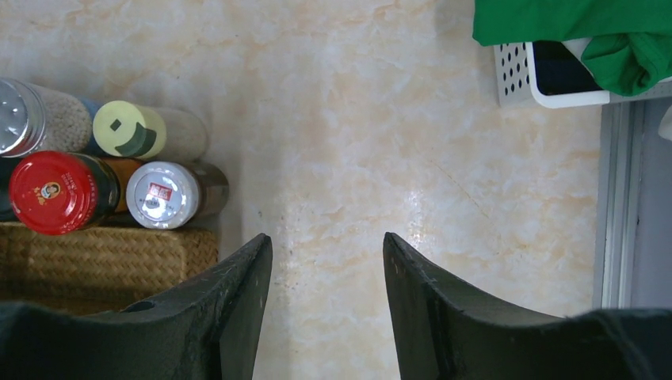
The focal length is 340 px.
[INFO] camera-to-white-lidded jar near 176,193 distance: 29.6 centimeters
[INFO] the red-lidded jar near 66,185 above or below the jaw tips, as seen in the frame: above
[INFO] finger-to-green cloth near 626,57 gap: 28.3 centimeters
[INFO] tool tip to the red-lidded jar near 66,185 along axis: 8.9 centimeters
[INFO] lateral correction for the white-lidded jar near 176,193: left: 13.5 centimeters
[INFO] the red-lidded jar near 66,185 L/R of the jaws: left
